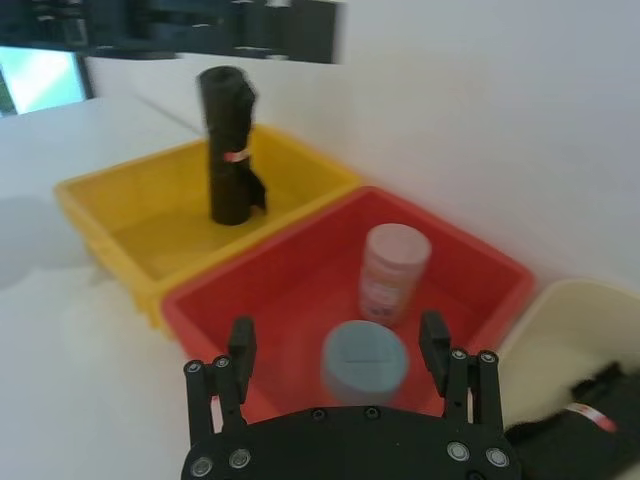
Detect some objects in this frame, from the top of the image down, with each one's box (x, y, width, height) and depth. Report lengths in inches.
- black rolled umbrella: [198, 66, 68, 159], 13.2 in
- yellow bin: [56, 126, 304, 201], 16.7 in
- red bin: [163, 187, 371, 235], 14.9 in
- white pink bottle: [360, 224, 71, 102], 12.0 in
- beige bin: [500, 280, 140, 146], 13.1 in
- gray round container: [323, 321, 86, 84], 8.9 in

